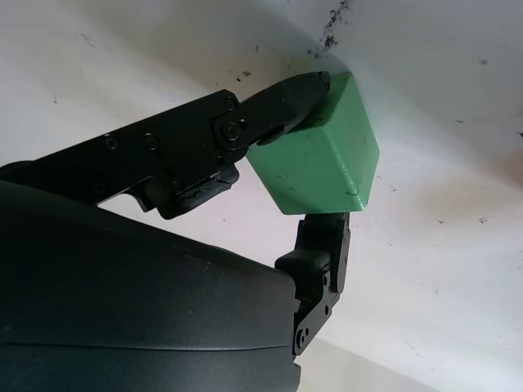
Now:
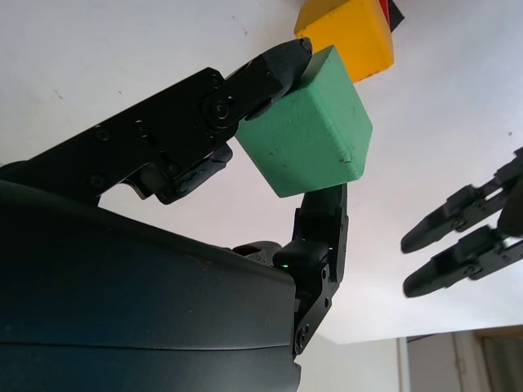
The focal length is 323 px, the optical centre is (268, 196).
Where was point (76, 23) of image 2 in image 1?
hidden
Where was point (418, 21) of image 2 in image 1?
out of view
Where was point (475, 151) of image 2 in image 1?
out of view
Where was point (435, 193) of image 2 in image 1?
out of view
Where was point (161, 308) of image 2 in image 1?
on the gripper
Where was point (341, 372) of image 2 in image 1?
out of view
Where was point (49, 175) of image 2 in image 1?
on the gripper
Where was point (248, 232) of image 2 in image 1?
[365, 323]
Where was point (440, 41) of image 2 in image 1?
out of view
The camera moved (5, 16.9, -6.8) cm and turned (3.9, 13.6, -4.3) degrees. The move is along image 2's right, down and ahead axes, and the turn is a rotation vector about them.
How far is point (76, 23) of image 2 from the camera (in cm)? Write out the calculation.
Match in image 1: hidden, so can't triangulate
Depth ~ 33.3 cm
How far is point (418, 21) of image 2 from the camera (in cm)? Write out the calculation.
Match in image 1: out of view, so can't triangulate
Depth ~ 26.0 cm
